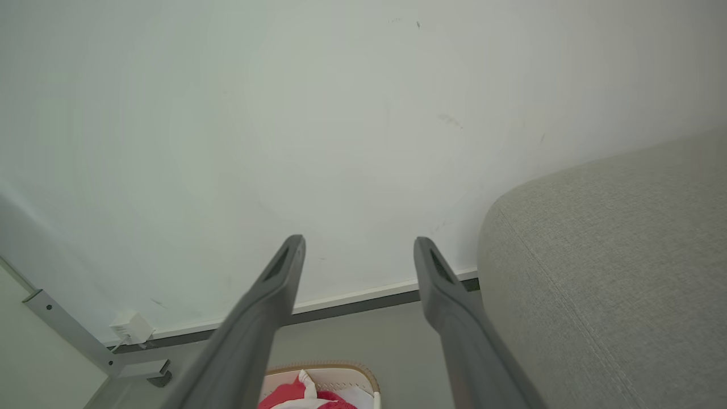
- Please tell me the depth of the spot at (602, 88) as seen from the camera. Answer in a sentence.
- Relative to the camera, the spot at (602, 88) sits at a depth of 18.1 inches.
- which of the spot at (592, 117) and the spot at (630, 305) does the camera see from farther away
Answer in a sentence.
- Of the two, the spot at (592, 117) and the spot at (630, 305), the farther is the spot at (592, 117).
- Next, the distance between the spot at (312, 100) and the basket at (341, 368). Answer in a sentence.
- In the real scene, the spot at (312, 100) and the basket at (341, 368) are separated by 19.3 inches, point to point.
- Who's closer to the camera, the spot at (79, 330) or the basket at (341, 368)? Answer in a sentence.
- Of the spot at (79, 330) and the basket at (341, 368), the shallower in depth is the basket at (341, 368).
